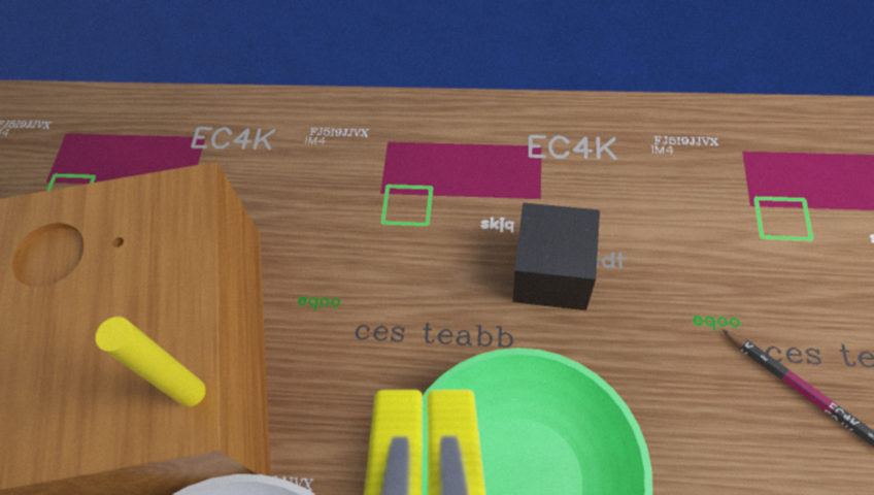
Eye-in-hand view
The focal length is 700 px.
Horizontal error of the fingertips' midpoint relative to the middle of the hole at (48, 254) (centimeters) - 21.6 cm
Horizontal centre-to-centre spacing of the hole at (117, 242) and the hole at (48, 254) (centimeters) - 3.2 cm
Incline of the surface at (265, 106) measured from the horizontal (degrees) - 0°
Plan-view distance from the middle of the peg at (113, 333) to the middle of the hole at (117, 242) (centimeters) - 8.5 cm
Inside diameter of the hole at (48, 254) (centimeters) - 3.3 cm
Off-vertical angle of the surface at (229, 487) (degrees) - 20°
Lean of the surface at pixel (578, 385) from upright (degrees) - 28°
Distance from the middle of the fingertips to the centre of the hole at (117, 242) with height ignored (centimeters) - 19.3 cm
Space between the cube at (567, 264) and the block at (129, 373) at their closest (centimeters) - 13.3 cm
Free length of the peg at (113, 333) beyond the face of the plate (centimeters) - 6.6 cm
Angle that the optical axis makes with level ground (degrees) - 62°
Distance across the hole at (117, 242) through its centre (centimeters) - 0.5 cm
